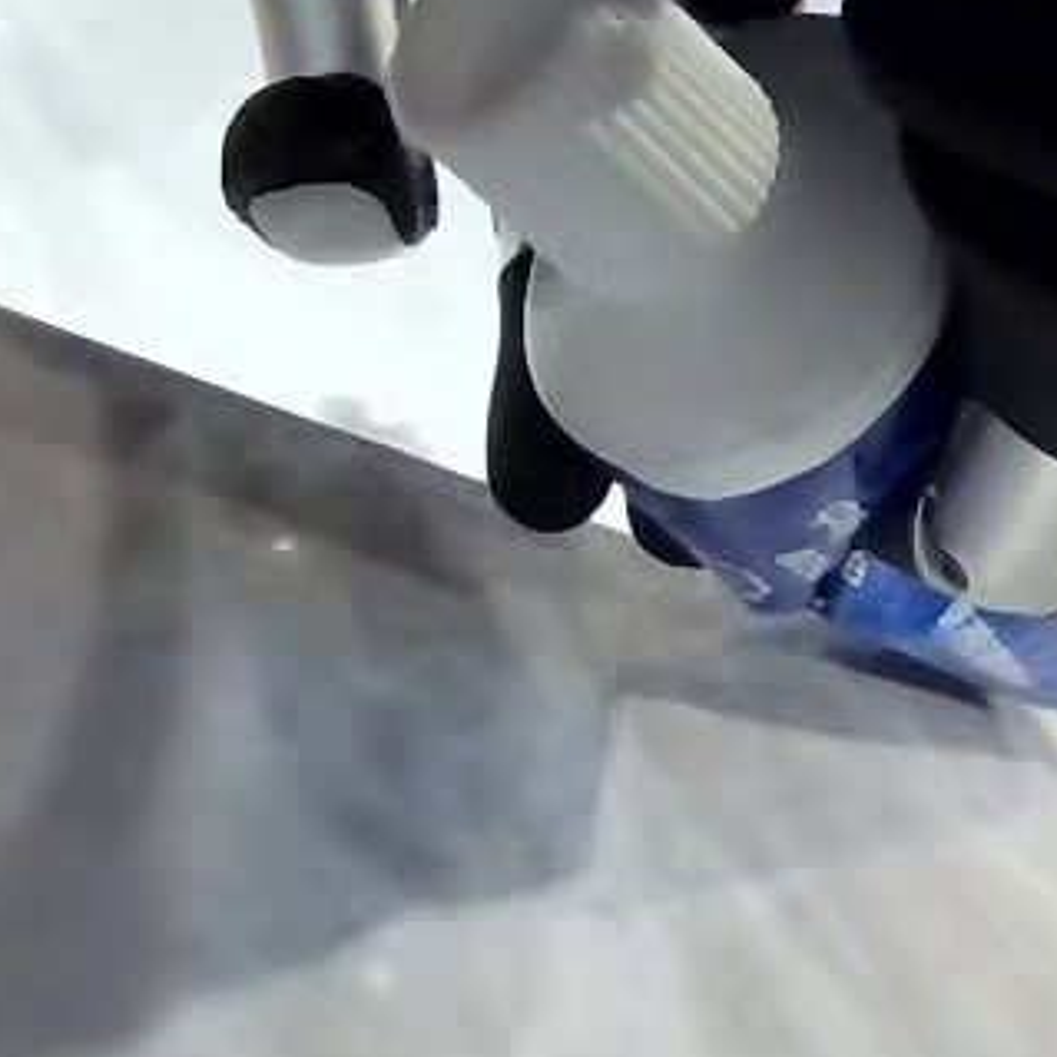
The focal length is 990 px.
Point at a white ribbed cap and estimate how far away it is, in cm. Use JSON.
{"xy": [555, 77], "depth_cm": 6.9}
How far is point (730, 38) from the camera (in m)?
0.09
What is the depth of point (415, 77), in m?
0.08
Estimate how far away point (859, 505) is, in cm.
9.7
